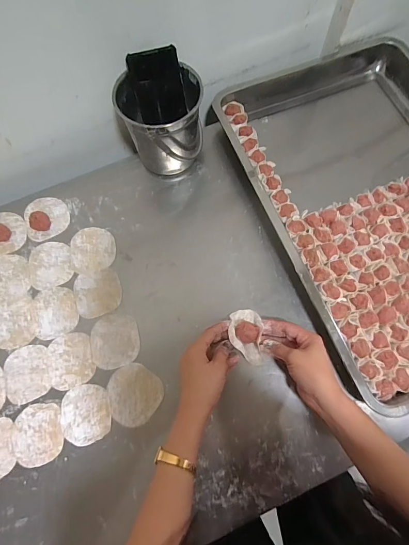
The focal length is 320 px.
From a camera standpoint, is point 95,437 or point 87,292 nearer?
point 95,437

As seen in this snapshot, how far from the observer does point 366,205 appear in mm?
527

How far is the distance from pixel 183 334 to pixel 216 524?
24.8 cm

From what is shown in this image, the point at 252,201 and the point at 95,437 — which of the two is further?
the point at 252,201

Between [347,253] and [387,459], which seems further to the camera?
[347,253]

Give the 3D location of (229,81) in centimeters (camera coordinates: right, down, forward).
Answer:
(4.7, -36.0, 61.0)

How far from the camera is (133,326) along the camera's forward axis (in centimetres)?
50.3

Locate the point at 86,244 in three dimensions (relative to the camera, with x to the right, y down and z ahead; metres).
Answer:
(-0.202, -0.047, 0.552)

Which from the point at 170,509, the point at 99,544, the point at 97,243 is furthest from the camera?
the point at 97,243

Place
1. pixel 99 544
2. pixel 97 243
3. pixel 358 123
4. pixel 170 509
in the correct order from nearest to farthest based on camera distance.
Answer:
1. pixel 170 509
2. pixel 99 544
3. pixel 97 243
4. pixel 358 123

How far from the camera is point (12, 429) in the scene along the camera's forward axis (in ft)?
1.52

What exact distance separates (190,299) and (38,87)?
39.6 centimetres

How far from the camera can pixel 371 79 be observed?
0.66 meters

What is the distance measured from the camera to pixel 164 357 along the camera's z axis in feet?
1.60

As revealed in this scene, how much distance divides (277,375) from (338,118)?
0.57 meters

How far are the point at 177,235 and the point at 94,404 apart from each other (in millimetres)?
292

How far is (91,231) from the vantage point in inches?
21.98

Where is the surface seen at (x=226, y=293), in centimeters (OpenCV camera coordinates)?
(3.6, 3.4, 51.6)

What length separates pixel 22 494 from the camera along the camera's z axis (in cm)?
44.0

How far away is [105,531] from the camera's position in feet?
1.38

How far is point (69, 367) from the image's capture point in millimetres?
488

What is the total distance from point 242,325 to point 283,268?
0.414ft

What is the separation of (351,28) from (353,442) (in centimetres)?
68.0
